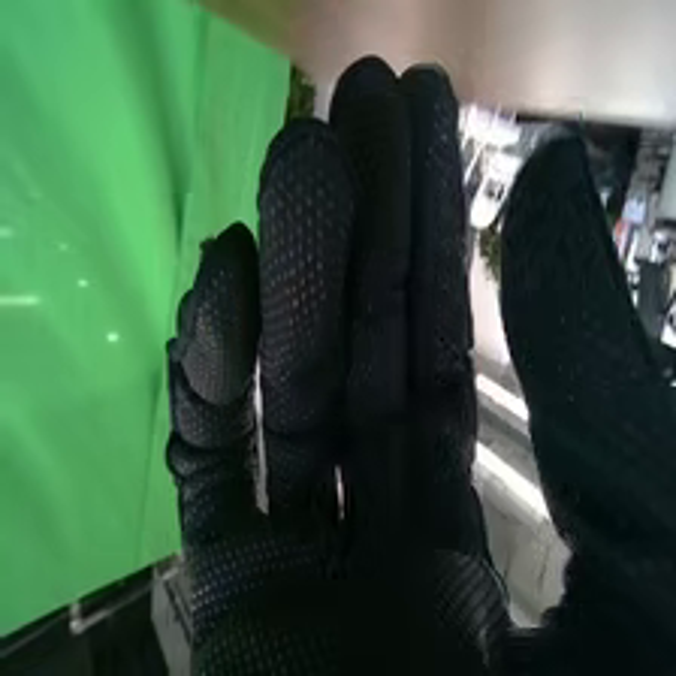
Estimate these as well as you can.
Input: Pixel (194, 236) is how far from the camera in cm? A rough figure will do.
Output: ~117 cm
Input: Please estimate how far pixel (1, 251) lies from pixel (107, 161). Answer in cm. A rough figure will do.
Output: ~28 cm
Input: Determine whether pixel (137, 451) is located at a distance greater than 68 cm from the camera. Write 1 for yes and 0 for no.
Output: 1
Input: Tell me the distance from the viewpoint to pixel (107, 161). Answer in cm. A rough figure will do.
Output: ~98 cm
